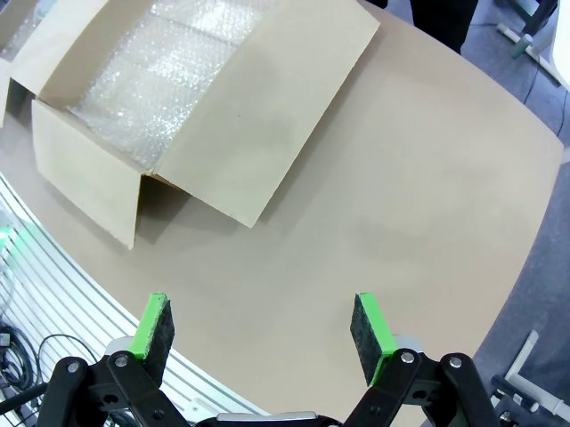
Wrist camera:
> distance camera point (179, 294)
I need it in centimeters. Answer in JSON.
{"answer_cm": 40.8}
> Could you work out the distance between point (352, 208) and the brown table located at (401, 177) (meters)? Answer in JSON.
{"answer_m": 0.078}
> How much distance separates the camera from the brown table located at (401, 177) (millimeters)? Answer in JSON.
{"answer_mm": 400}
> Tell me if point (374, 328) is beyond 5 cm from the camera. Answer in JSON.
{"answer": true}
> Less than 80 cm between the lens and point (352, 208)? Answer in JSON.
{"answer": true}
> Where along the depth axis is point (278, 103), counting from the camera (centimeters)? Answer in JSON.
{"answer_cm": 34.6}
